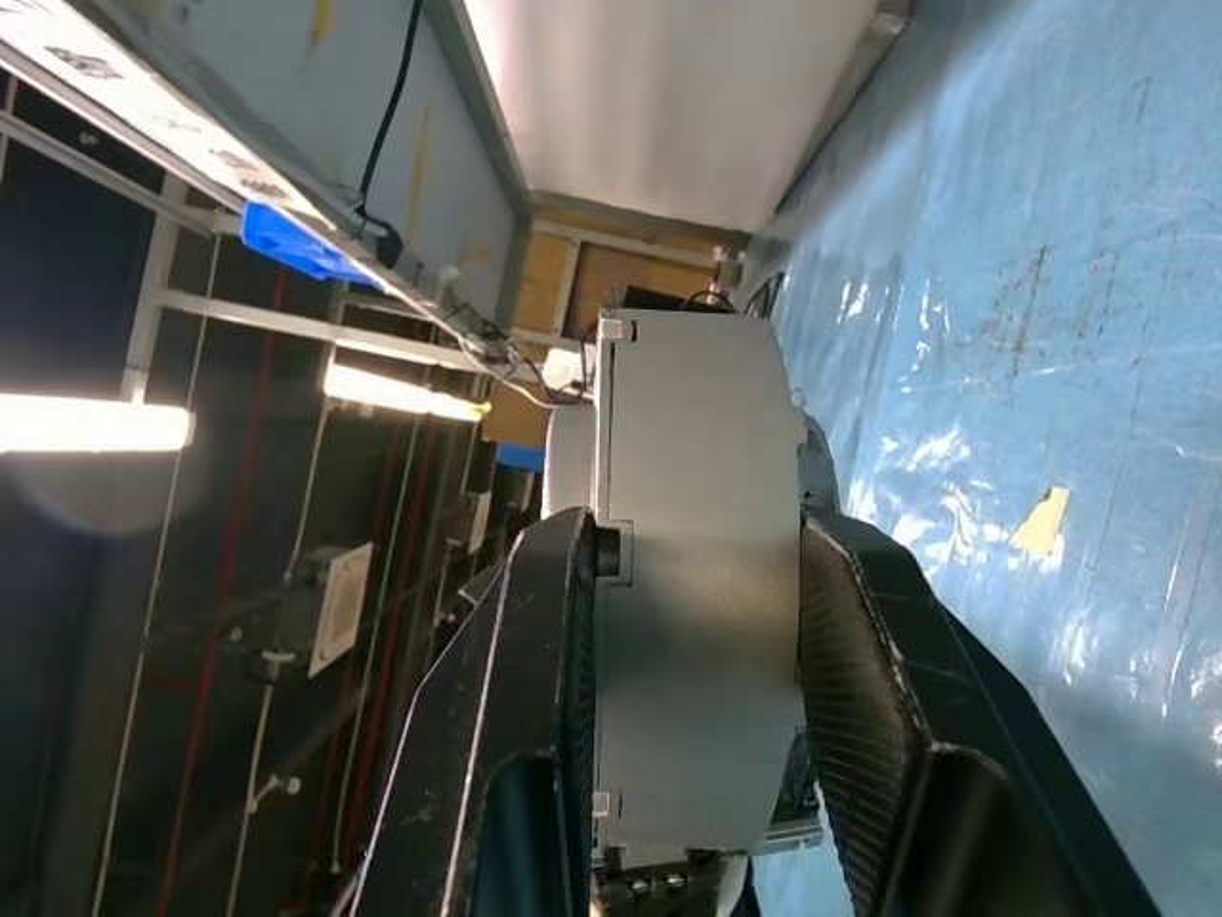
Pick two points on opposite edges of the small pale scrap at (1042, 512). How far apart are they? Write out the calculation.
Actual size ≈ 2.4 cm
Opposite edges: (1031, 550), (1050, 488)
Size in pixels = √((1050 − 1031)² + (550 − 488)²) = 65 px
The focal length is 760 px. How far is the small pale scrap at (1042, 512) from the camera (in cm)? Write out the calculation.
Depth = focal length × actual size ÷ size in pixels = 760 × 2.4 ÷ 65 = 28.1 cm
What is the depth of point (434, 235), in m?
0.886
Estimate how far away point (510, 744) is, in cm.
6.1
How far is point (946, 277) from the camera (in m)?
0.429
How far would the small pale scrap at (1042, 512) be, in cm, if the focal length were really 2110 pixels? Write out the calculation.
Depth = focal length × actual size ÷ size in pixels = 2110 × 2.4 ÷ 65 = 77.9 cm
